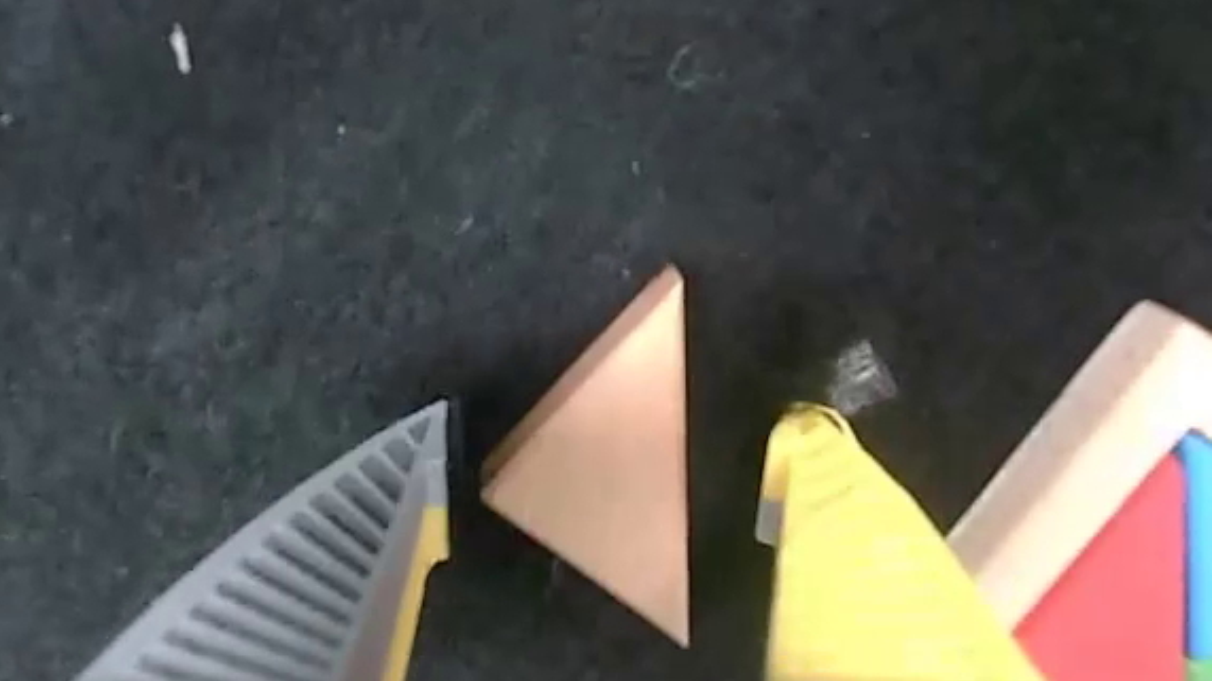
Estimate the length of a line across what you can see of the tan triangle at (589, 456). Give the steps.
Physical size ≈ 2.5 cm
Endpoints: (486, 459), (688, 455)
Size in pixels = √((688 − 486)² + (459 − 455)²) = 202 px
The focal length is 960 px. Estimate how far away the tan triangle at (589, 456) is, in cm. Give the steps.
Distance from the camera = focal length × physical size / size in pixels = 960 × 2.5 / 202 = 11.9 cm
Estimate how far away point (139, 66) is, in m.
0.102
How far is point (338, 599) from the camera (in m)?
0.092
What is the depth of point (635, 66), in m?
0.106
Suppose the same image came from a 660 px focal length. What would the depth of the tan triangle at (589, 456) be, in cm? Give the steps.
Distance from the camera = focal length × physical size / size in pixels = 660 × 2.5 / 202 = 8.2 cm
